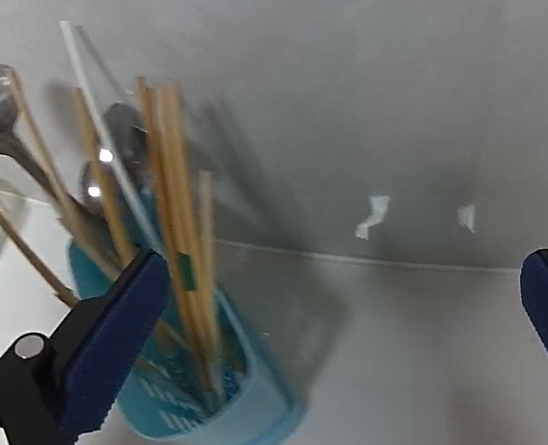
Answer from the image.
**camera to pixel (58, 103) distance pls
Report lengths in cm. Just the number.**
31.4

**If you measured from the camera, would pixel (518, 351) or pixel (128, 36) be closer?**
pixel (128, 36)

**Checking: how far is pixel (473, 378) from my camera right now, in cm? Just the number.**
29.3

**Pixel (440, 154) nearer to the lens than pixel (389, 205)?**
yes

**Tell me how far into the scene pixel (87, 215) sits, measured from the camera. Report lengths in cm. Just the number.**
27.3

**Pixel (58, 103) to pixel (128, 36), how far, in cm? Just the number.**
12.1

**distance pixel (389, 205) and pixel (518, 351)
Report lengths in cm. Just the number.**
15.7

